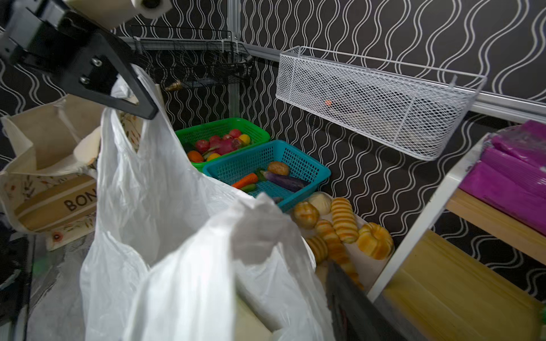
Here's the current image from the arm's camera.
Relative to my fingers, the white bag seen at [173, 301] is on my left.
